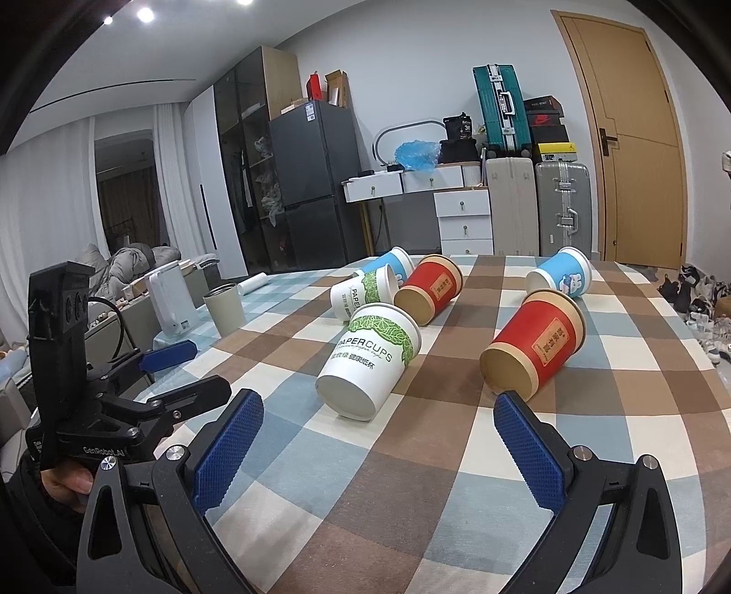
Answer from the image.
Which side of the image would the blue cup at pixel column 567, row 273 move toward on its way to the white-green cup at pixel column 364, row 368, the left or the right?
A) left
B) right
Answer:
A
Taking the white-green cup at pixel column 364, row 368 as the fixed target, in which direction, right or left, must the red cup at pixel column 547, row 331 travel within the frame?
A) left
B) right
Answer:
A
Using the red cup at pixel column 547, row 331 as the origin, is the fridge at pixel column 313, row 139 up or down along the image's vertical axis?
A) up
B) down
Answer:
A
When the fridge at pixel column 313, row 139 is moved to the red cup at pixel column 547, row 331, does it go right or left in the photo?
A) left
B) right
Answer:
B
